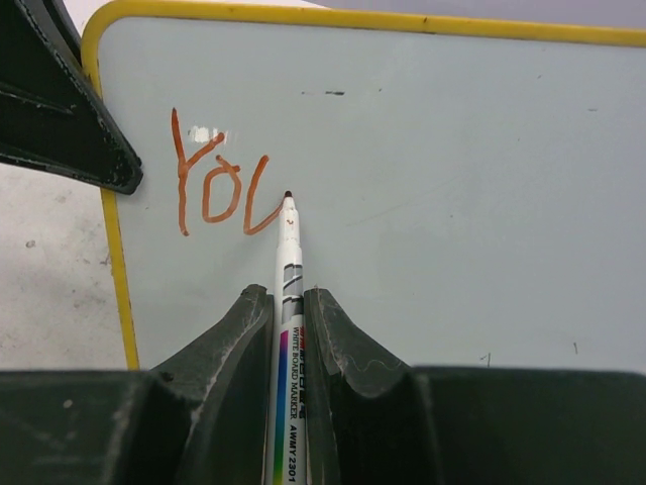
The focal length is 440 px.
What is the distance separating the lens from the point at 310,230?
0.629ft

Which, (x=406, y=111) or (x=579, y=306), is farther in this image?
(x=579, y=306)

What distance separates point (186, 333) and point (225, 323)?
0.12m

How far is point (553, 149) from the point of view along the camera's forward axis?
0.583ft

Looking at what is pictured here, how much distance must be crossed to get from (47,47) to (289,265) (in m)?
0.11

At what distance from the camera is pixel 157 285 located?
19.9cm

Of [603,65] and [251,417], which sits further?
[603,65]

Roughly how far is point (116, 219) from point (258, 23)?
0.10m

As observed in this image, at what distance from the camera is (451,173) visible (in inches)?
7.13

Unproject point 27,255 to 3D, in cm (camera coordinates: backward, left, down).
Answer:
(-31.3, 22.2, 1.0)

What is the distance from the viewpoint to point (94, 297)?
0.30 metres

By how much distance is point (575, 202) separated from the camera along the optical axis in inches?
7.42

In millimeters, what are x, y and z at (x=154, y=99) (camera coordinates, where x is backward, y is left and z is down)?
(-162, 64, -54)

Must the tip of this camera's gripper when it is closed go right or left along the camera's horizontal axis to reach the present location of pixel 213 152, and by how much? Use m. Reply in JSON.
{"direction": "left", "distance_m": 0.032}

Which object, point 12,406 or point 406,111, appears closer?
point 12,406

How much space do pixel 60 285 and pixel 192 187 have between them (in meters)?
0.19

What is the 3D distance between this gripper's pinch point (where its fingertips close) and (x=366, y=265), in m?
0.06

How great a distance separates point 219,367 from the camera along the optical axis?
0.253 ft

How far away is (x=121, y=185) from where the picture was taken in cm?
17.2

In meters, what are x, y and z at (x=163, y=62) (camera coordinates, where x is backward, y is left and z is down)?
(-0.156, 0.059, -0.066)

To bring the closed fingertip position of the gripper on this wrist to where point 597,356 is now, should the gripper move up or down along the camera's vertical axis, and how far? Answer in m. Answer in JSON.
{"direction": "down", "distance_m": 0.038}

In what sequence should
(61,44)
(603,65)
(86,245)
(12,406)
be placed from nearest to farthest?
(12,406) < (61,44) < (603,65) < (86,245)

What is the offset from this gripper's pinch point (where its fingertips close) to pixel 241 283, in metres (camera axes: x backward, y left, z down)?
(-0.057, 0.027, 0.001)

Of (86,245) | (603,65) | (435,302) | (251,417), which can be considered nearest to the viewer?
(251,417)

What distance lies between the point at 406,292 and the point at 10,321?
0.26 m

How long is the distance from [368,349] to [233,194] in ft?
0.37

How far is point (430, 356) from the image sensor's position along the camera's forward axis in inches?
8.75
